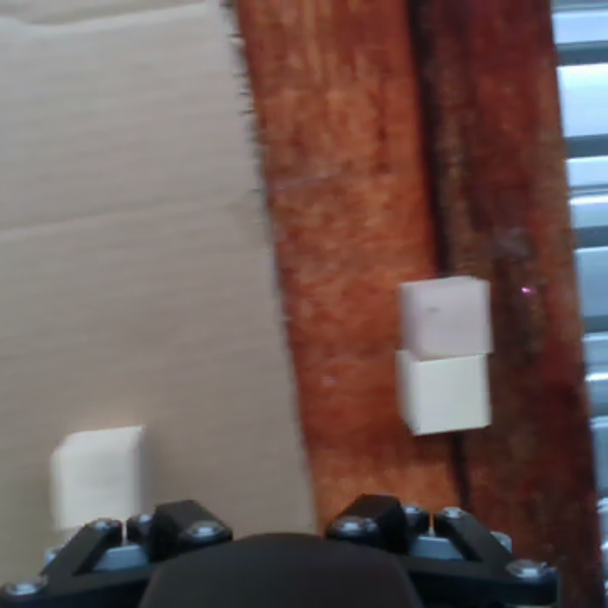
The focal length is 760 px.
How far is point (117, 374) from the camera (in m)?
0.328
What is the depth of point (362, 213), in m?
0.334
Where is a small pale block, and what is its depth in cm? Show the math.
Location: (443, 385)
Edges: (399, 393), (487, 388)
Apparent size = √((487 - 399)² + (393 - 388)²) = 88 px
Physical size ≈ 3.7 cm
Distance from the camera = focal length · physical size / apparent size = 760 · 3.7 / 88 = 32.0 cm
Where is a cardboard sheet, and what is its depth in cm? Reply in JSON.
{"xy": [19, 129], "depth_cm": 31.5}
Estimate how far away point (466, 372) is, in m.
0.313
